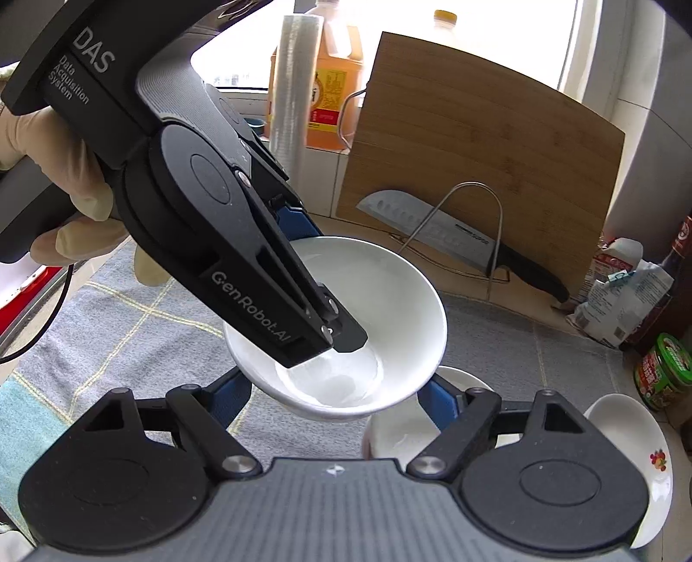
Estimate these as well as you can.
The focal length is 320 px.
the surface at (110, 309) depth (from camera): 30.7 centimetres
the surface at (213, 187) depth (from camera): 8.1 centimetres
the surface at (334, 33) depth (from camera): 34.6 centimetres
the surface at (350, 298) depth (from camera): 17.8 centimetres
the surface at (339, 286) depth (from camera): 17.8 centimetres
the surface at (514, 219) depth (from camera): 35.0 centimetres
